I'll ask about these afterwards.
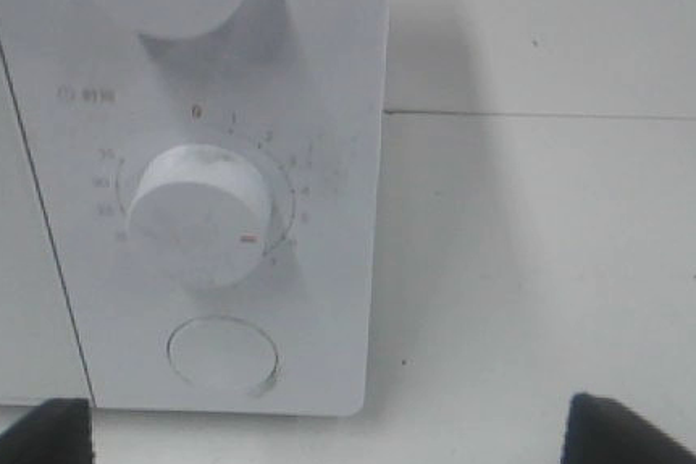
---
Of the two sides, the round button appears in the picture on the left.
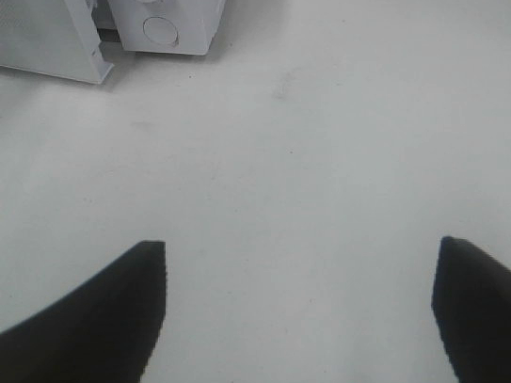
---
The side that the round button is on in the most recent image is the left.
